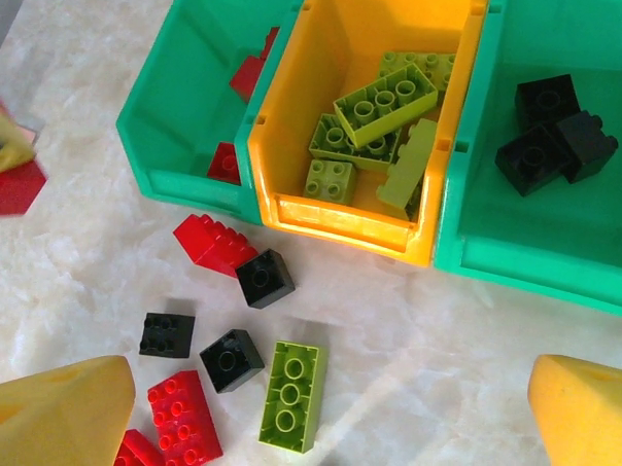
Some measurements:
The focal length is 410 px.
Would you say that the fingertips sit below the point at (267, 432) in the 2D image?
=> No.
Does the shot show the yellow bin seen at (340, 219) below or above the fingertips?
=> Above.
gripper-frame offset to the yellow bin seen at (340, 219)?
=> 0.3 in to the right, 1.5 in down, 6.6 in forward.
